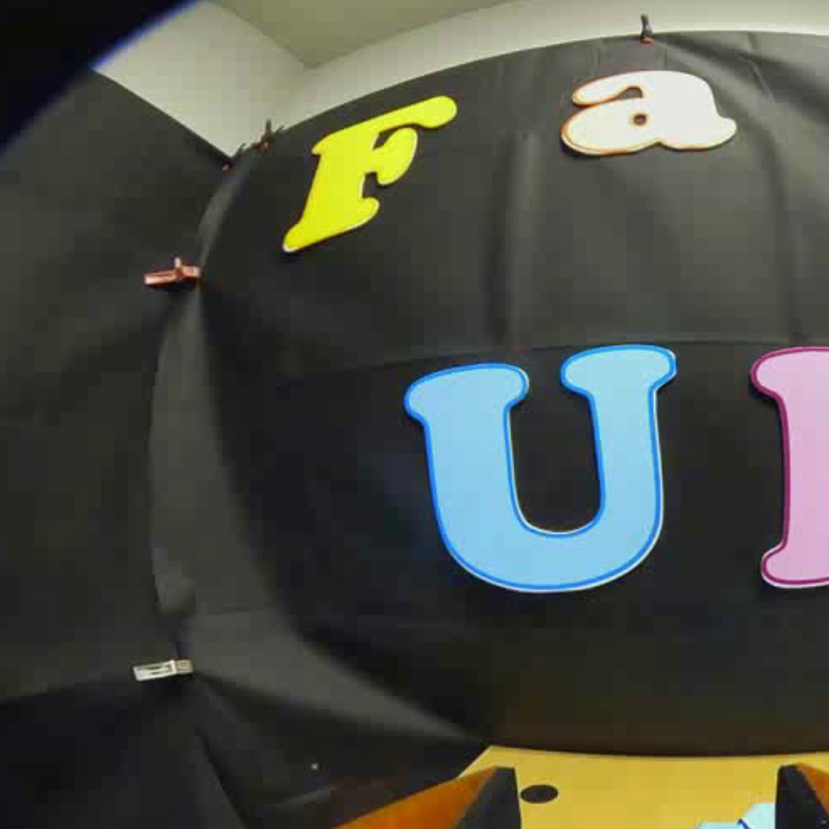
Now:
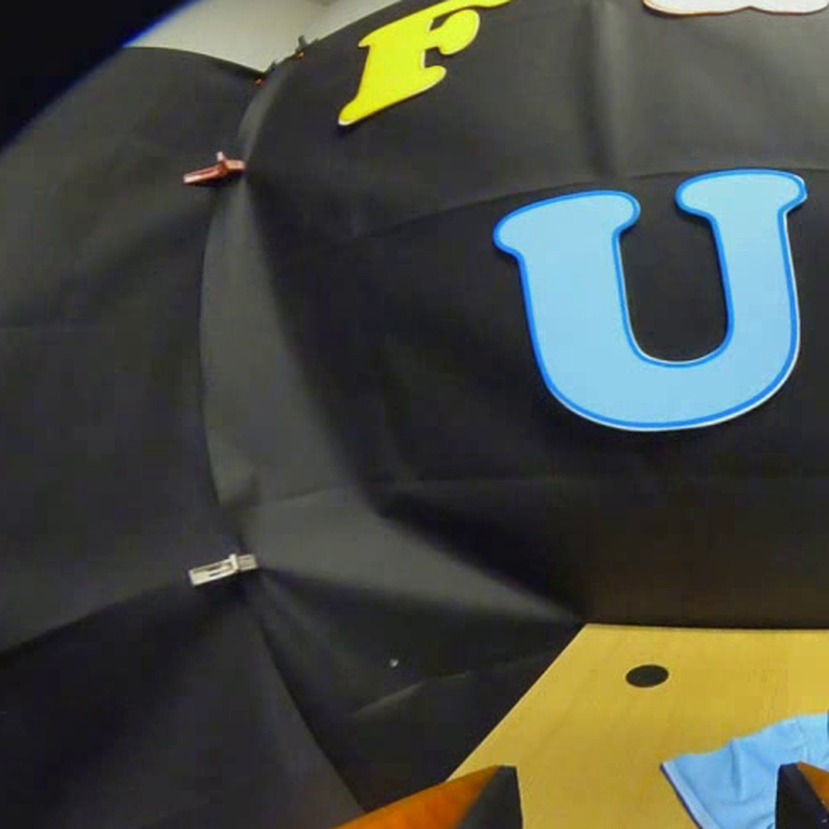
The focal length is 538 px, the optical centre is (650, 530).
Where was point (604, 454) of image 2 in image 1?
[498, 605]
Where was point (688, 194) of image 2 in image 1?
[571, 371]
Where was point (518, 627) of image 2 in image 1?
[425, 745]
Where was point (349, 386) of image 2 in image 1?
[279, 520]
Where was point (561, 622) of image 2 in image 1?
[465, 744]
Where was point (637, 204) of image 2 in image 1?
[527, 379]
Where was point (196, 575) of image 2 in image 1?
[139, 671]
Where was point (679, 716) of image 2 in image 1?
[565, 828]
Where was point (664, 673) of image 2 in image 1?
[555, 791]
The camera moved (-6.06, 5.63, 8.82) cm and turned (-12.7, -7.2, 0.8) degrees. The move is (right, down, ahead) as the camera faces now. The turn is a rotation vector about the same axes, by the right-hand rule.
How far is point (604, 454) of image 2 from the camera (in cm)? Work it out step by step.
Same point in image 1: (498, 605)
Lens distortion: too large to triangulate
Depth ~ 61.6 cm
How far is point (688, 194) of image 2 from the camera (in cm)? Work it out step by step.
Same point in image 1: (571, 371)
Lens distortion: too large to triangulate
Depth ~ 46.4 cm
